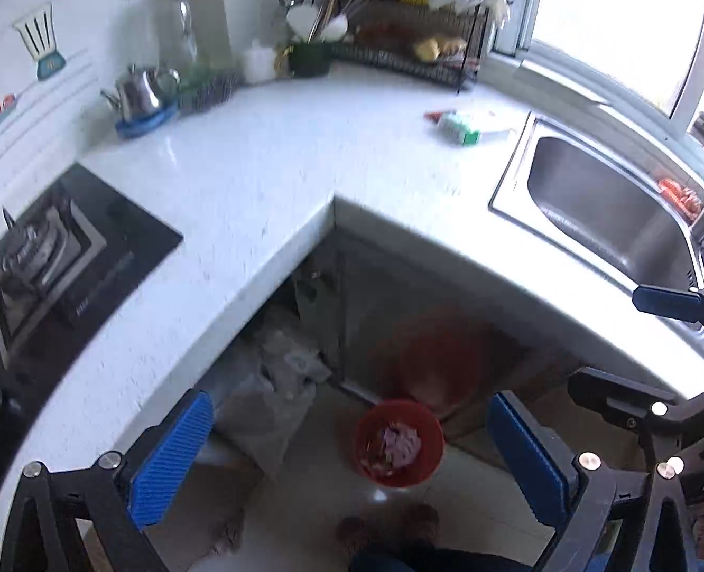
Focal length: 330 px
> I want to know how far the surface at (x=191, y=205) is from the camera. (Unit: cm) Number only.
32.6
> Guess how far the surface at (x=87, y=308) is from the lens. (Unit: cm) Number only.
24.3
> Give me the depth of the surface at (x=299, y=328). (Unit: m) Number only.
0.716
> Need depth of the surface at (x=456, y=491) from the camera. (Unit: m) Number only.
0.790
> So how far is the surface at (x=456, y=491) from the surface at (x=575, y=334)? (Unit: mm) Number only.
779
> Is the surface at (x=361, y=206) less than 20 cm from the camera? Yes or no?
No
